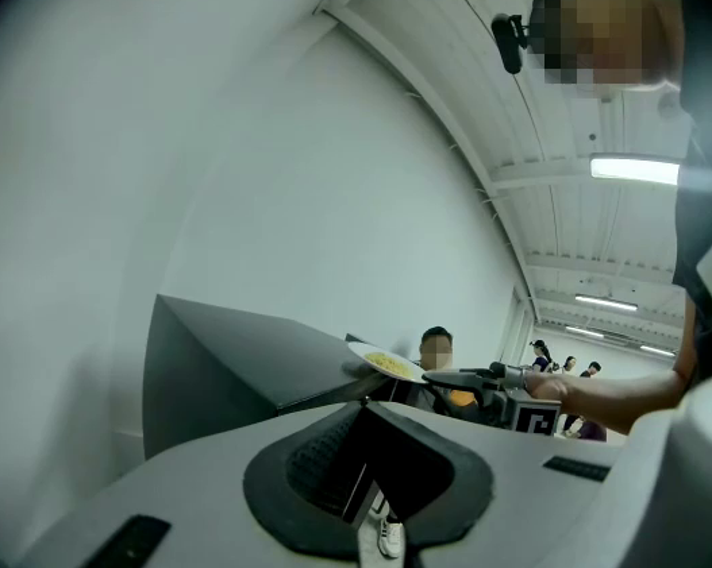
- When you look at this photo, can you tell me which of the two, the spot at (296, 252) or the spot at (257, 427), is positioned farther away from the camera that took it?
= spot at (296, 252)
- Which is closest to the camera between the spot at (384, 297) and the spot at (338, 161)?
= spot at (338, 161)
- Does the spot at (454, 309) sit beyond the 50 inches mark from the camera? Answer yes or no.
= yes
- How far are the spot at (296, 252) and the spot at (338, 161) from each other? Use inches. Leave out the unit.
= 19.5
